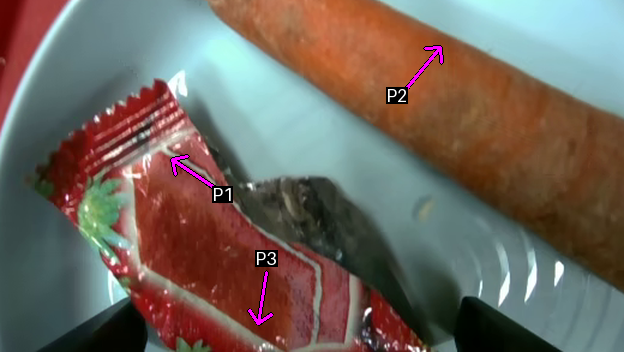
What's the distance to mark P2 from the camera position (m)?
Roughly 0.066 meters from the viewpoint.
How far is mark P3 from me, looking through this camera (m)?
Maybe 0.078 meters.
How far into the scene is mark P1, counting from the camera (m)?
I'd estimate 0.078 meters.
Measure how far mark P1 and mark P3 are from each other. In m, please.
About 0.037 meters apart.
